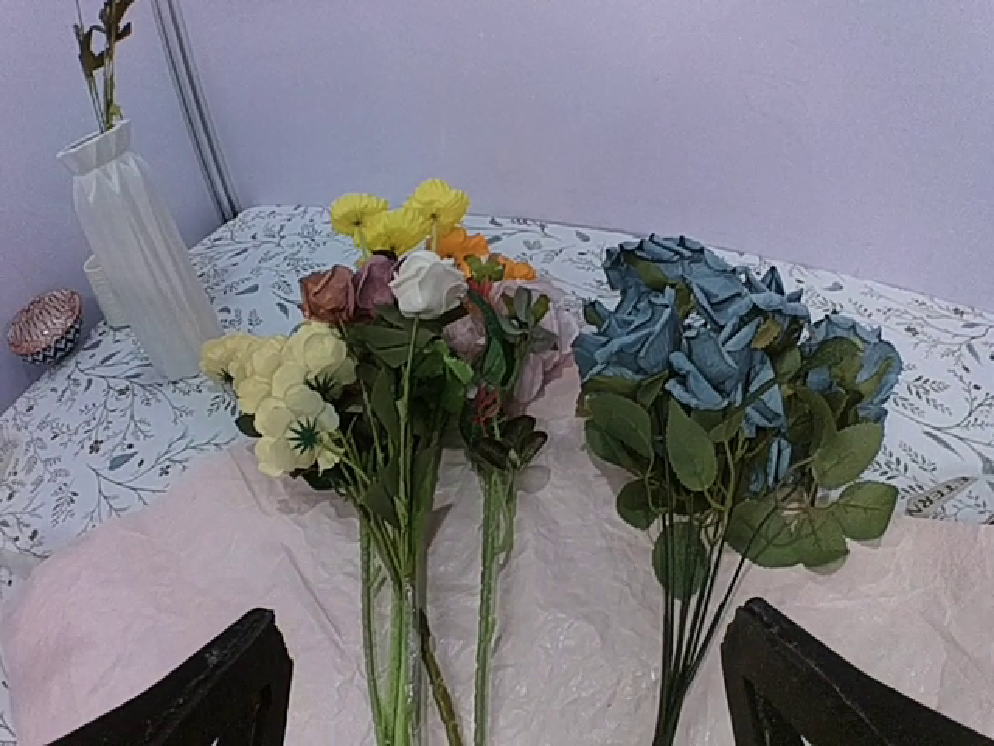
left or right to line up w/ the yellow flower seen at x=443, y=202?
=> left
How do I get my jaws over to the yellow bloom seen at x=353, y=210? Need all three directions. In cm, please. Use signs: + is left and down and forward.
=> [12.2, -3.1, 37.3]
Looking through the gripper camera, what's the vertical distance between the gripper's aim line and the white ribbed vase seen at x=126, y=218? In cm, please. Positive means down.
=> -5.3
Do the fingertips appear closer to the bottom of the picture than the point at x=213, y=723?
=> no
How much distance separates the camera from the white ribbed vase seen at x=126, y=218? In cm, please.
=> 33.9
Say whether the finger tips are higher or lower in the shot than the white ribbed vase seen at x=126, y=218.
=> lower
